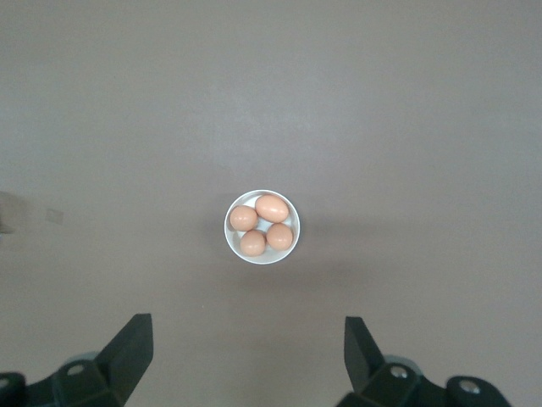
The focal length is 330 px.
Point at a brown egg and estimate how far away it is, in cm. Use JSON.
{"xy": [279, 233], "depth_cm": 52.0}
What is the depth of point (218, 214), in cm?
56.4
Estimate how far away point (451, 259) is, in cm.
56.6
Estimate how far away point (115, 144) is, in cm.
55.3
